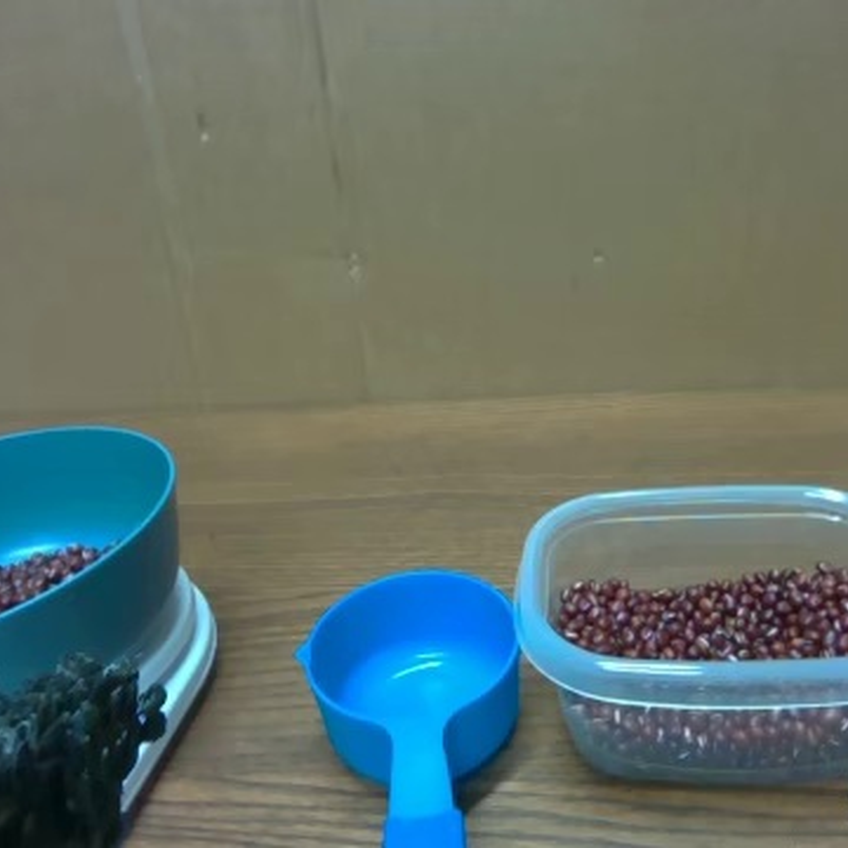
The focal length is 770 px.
**Question:** How far is the blue bowl at pixel (24, 493) from the end effector fingertips, in millimeters?
**Answer:** ~374 millimetres

**Question:** Relative to where the hand is now, is the blue scoop at pixel (411, 648) left or right?
**Answer:** Left

**Question:** What's the approach-axis offset to the blue scoop at pixel (411, 648) from the fingertips, in millimeters?
**Answer:** ~203 millimetres

